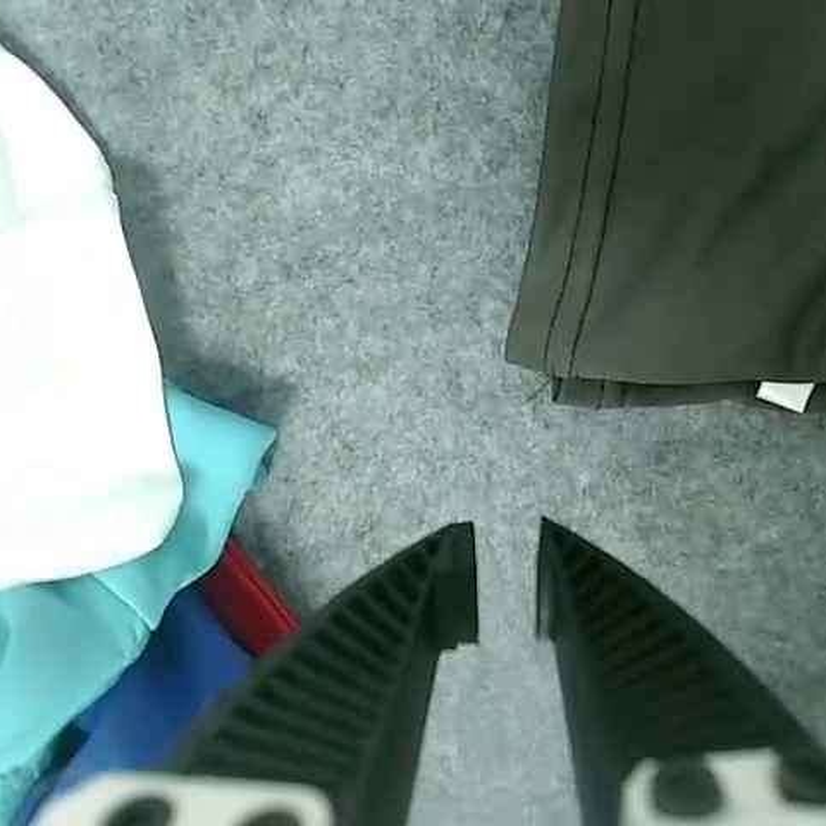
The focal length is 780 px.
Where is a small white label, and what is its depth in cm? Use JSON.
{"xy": [783, 396], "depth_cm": 21.4}
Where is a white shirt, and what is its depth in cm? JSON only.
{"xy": [40, 345], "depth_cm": 19.6}
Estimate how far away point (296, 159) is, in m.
0.207
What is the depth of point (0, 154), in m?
0.195
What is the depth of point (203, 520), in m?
0.205
